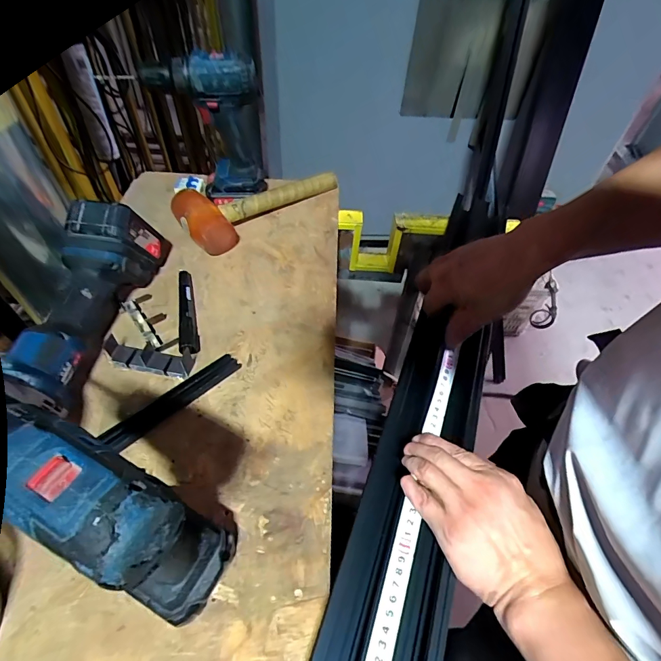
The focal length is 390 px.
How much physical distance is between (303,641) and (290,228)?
54.3 centimetres

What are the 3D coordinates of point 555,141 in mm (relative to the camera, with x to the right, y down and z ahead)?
(656, -550, 1139)

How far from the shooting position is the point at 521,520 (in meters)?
0.315

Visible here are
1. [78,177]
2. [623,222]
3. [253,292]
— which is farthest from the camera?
[78,177]

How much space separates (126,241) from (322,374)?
0.291 metres

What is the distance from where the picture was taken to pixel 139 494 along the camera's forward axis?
17.5 cm

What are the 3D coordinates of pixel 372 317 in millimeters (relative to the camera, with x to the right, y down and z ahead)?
(178, -57, 1674)

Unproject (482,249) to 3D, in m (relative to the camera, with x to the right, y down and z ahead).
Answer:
(0.159, -0.085, 0.409)

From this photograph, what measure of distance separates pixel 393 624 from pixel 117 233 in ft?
1.594

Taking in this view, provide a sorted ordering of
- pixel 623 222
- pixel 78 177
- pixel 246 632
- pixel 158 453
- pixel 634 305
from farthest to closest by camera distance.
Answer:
pixel 634 305 > pixel 78 177 > pixel 158 453 > pixel 623 222 > pixel 246 632

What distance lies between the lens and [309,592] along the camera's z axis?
0.331m

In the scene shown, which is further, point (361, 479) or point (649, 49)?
point (649, 49)

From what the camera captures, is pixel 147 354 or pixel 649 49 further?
pixel 649 49

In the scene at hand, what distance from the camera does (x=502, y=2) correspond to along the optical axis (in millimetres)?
1071

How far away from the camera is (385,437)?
420 mm

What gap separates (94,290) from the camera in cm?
45.5

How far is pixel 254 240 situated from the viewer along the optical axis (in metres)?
0.623

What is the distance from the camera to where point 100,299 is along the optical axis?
464 mm

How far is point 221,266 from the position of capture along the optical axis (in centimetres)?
58.5

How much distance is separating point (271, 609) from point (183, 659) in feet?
0.235

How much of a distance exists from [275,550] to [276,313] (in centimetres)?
28.4

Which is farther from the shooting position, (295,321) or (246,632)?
(295,321)

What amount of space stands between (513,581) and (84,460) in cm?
30.7
